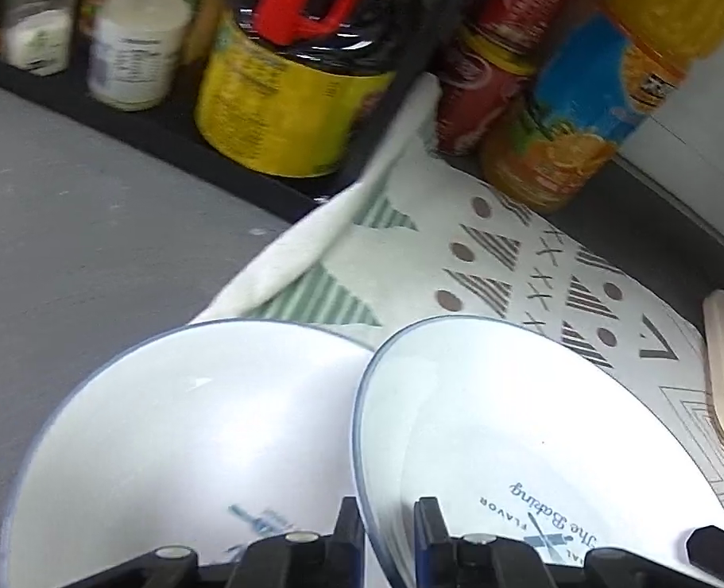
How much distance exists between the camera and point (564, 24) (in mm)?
359

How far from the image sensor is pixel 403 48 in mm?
263

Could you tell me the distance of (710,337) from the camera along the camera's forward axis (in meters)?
0.423

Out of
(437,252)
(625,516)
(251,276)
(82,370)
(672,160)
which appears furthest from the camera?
(672,160)

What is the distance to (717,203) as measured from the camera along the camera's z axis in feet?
1.483

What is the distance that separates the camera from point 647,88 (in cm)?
32.4

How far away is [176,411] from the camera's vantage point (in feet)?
0.740

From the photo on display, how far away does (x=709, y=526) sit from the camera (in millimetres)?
181

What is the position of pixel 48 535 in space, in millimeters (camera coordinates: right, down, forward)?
(-113, 81, 176)

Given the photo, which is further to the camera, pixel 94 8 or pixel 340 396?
pixel 94 8

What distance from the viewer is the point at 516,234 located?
398mm

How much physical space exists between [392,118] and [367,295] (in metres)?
0.097

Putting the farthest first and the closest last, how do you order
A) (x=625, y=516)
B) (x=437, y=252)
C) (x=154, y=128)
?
1. (x=437, y=252)
2. (x=154, y=128)
3. (x=625, y=516)

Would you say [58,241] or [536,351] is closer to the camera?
[536,351]

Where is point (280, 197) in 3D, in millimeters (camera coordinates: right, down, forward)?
(-44, -53, 317)

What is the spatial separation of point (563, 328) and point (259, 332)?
0.214 metres

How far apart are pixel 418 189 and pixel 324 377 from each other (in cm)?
17.4

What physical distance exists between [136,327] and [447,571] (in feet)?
0.678

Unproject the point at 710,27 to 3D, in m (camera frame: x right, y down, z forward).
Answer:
(0.203, -0.168, 0.284)

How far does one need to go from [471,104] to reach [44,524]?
13.94 inches

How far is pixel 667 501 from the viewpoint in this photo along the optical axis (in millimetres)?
190

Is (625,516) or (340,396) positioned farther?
(340,396)

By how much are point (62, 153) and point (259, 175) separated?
11.7 centimetres
